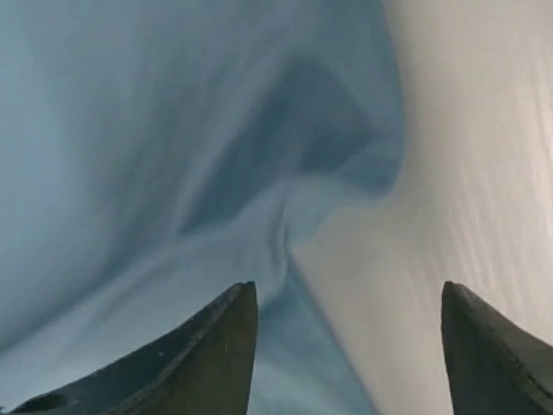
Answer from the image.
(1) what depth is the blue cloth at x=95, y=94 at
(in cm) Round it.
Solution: 21 cm
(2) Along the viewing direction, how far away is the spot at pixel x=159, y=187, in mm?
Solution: 215 mm
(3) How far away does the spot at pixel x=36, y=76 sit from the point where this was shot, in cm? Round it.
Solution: 21 cm
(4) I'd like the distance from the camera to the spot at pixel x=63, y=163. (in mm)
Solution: 219 mm
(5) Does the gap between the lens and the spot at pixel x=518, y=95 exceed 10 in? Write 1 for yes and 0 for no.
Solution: 0
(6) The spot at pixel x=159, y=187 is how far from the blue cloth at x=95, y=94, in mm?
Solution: 39 mm
